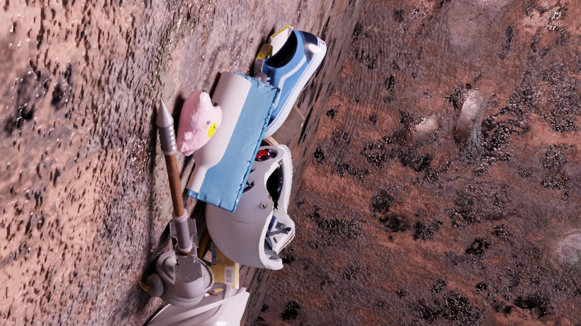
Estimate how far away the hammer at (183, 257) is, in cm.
75.2
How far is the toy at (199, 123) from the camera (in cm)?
74.6
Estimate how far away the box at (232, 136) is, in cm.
89.9
